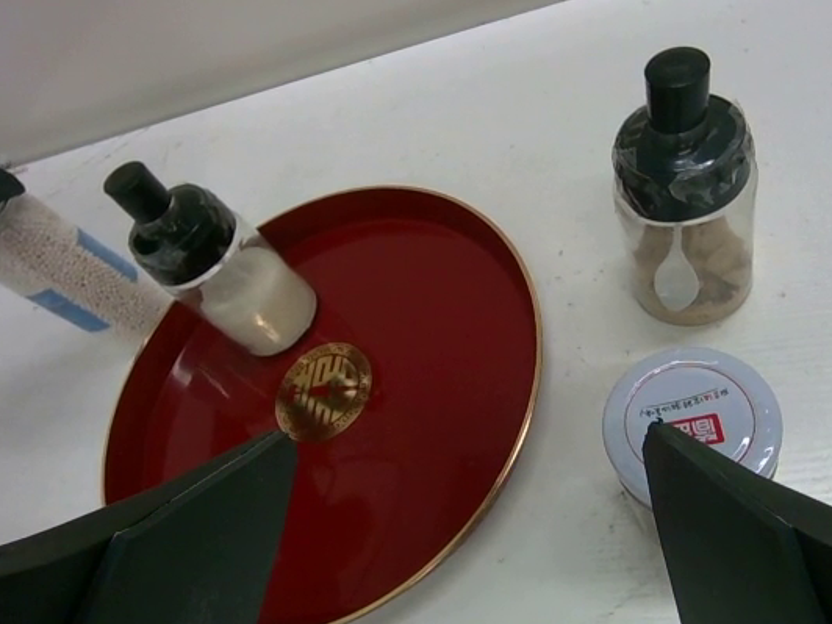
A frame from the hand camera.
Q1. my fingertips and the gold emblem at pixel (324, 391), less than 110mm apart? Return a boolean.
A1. false

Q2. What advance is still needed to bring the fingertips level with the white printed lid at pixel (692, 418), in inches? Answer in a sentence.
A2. The approach-axis offset between the TCP and the white printed lid at pixel (692, 418) is 1.6in.

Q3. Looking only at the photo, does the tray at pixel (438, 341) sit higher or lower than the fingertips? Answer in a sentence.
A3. In the photo, the tray at pixel (438, 341) appears higher than the fingertips.

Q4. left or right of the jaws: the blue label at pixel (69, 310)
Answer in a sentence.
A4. Compared with the jaws, the blue label at pixel (69, 310) is off to the left.

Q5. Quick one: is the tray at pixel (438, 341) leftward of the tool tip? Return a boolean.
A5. true

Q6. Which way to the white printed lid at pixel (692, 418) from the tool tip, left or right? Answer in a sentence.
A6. Relative to the gripper, the white printed lid at pixel (692, 418) is on the right.

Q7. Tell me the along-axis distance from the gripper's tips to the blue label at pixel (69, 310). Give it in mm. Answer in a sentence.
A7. Counting only the direction the gripper points, the blue label at pixel (69, 310) is ahead of the jaw tips by 216mm.

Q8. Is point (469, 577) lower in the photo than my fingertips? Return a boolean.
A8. True.

